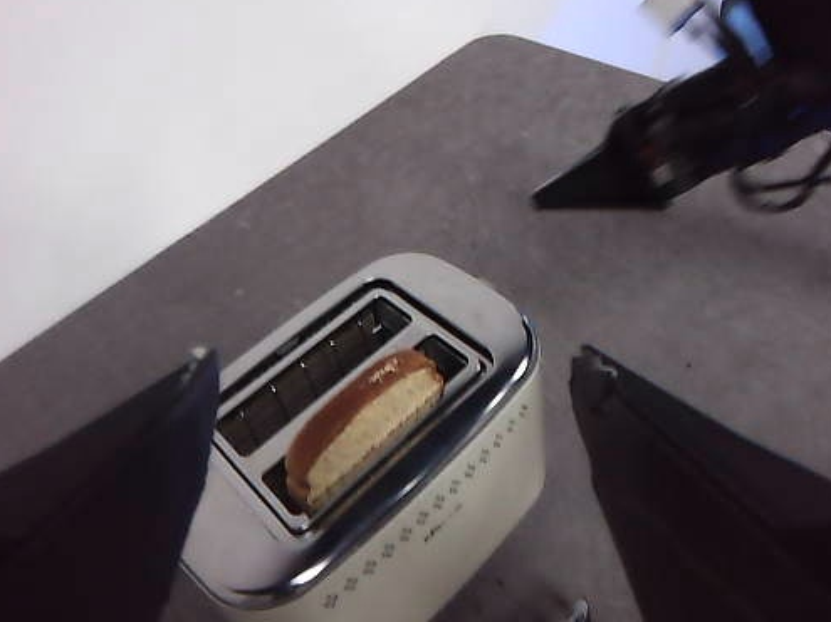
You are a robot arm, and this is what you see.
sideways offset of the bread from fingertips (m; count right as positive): -0.004
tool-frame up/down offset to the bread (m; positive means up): -0.165
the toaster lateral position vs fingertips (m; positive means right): -0.002
